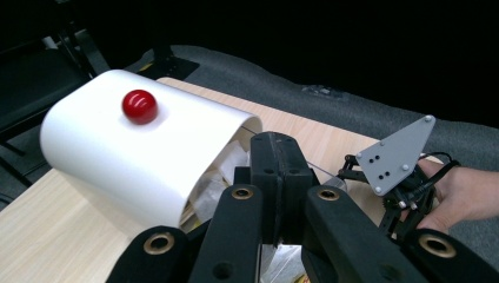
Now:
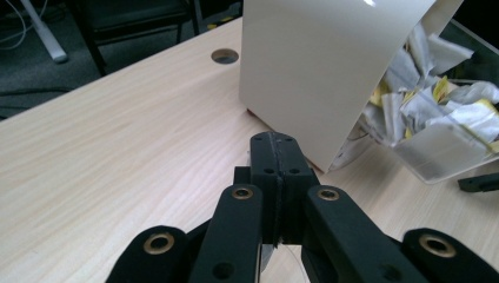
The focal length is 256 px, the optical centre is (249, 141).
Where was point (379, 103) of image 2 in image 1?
hidden
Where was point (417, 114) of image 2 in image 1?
hidden
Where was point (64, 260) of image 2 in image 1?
out of view
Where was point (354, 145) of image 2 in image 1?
hidden
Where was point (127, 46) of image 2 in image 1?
hidden
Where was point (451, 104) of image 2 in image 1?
hidden
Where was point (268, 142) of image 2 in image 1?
on the gripper
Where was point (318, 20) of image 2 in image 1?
[115, 203]
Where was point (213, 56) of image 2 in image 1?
hidden
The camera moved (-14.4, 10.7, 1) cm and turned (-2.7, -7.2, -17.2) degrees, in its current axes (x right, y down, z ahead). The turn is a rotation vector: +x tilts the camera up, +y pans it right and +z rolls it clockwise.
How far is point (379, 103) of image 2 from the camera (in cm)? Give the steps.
In image 1: hidden, so can't triangulate
Estimated depth ~ 22.0 cm
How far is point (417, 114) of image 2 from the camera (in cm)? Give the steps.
In image 1: hidden, so can't triangulate
Estimated depth ~ 21.1 cm
